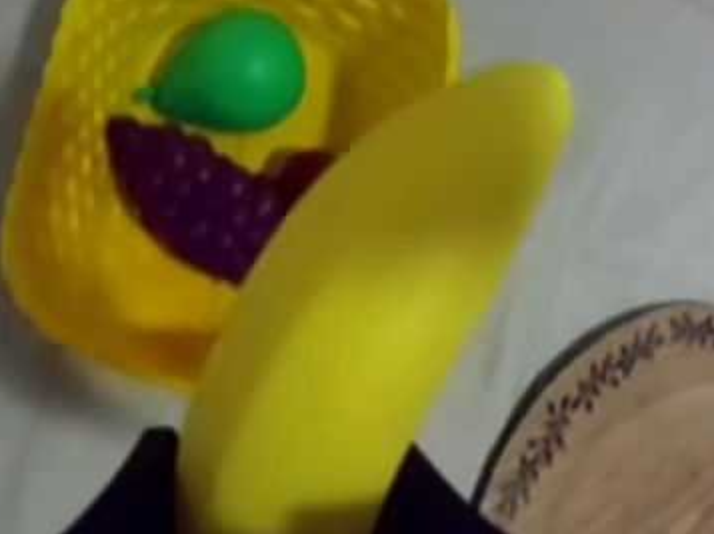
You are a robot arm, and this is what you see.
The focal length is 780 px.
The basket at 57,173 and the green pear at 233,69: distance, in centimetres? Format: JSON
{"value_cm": 11.2}
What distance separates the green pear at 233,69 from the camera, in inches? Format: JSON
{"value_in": 16.3}
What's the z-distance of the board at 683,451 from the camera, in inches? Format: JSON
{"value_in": 17.2}
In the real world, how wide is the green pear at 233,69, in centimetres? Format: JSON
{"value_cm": 7.2}
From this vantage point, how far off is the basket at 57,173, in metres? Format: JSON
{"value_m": 0.371}
